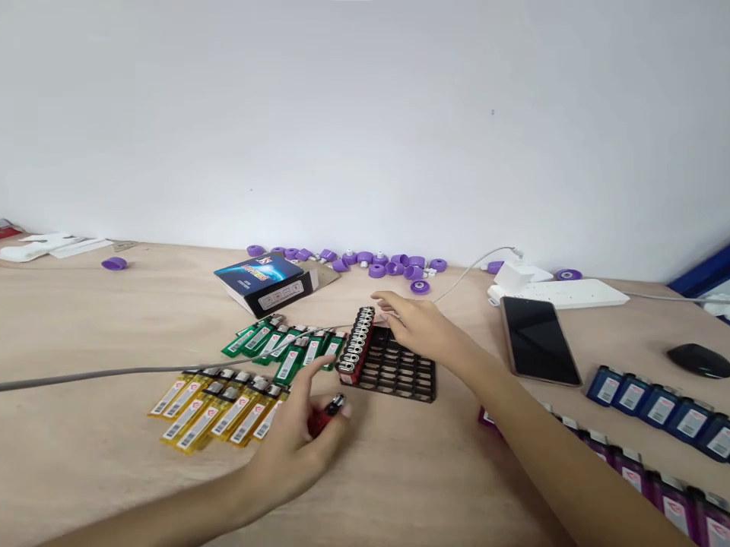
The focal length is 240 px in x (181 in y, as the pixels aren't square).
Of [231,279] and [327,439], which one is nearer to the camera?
[327,439]

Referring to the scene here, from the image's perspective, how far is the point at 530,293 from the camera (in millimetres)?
460

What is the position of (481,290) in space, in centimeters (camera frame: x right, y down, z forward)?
(23.6, 4.6, 49.5)

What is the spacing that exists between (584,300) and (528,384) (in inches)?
10.11

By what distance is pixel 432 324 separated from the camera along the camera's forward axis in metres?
0.27

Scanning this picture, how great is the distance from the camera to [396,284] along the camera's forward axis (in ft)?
1.66

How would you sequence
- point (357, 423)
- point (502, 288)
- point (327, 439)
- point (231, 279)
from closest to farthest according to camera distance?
point (327, 439)
point (357, 423)
point (231, 279)
point (502, 288)

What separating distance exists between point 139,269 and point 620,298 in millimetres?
1037

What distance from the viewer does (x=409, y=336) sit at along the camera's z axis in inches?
10.95

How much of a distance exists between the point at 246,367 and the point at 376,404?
0.628 feet

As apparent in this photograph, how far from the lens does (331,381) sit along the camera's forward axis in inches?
12.45

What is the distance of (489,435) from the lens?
0.27m

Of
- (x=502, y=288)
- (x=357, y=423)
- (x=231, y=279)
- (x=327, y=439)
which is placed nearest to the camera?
(x=327, y=439)

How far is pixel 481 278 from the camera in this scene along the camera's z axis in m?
0.53

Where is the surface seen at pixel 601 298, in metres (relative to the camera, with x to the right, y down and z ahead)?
(0.428, 0.059, 0.454)

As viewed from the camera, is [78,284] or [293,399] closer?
[293,399]

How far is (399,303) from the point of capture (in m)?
0.29

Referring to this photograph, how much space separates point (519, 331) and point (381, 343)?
1.02m

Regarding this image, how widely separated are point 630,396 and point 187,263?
2.881ft

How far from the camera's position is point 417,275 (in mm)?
503

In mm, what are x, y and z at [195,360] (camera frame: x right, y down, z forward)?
(-258, 175, 345)

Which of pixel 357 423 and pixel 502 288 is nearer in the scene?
pixel 357 423

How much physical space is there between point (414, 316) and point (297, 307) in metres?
0.25
